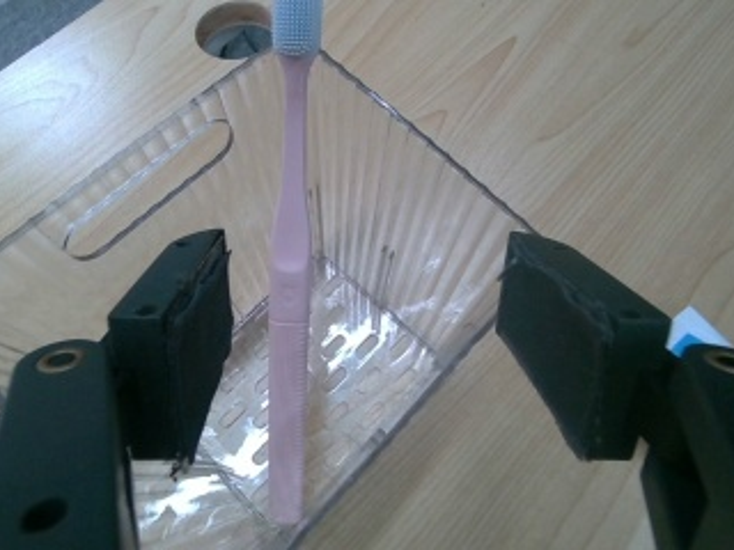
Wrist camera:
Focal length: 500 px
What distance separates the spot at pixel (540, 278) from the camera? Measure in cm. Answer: Maybe 9.4 centimeters.
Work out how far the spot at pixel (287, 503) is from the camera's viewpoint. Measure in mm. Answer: That's 172 millimeters.
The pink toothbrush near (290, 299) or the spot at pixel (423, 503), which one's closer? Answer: I'd say the pink toothbrush near (290, 299).
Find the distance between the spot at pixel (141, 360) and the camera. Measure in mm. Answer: About 76 millimeters.
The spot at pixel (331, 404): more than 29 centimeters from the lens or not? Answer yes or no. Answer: no
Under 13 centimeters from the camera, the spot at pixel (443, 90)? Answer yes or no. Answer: no
